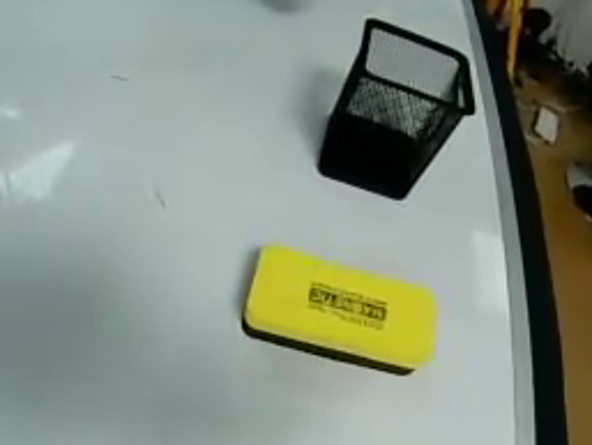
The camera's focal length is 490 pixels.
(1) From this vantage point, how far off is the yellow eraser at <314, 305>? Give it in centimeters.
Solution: 26.7 centimeters.
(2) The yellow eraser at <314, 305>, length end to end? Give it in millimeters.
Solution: 109 millimeters.
